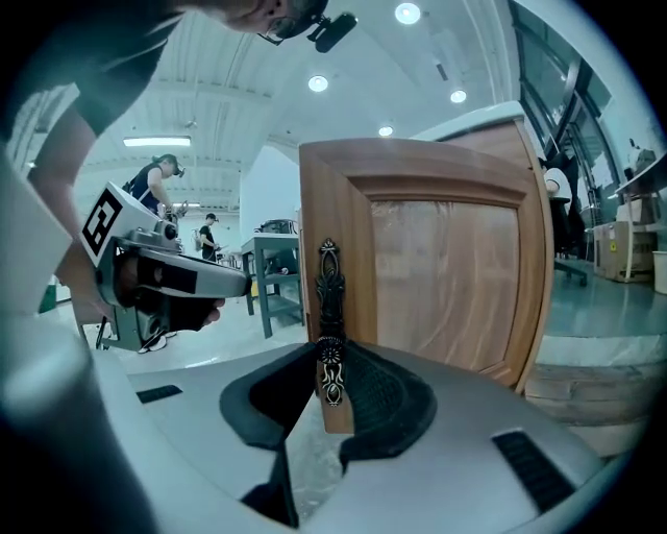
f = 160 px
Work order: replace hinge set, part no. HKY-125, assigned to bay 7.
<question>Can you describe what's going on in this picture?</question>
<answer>A fisheye view shows a gripper's jaws around an ornate dark metal handle on a wooden cabinet door. On the left, a person leans in with a second gripper device that carries a black-and-white square marker. Behind them is a bright white workshop-like room with other people, tables and ceiling lights.</answer>
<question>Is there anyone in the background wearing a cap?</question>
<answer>Yes, a person in the background on the left is wearing a dark cap.</answer>
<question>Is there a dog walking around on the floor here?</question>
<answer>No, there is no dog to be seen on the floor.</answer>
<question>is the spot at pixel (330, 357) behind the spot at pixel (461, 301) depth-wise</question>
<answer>no</answer>
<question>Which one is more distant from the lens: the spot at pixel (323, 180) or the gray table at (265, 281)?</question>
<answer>the gray table at (265, 281)</answer>
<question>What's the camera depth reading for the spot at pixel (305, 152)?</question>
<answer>11.1 cm</answer>
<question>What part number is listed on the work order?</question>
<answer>The part number listed is HKY-125.</answer>
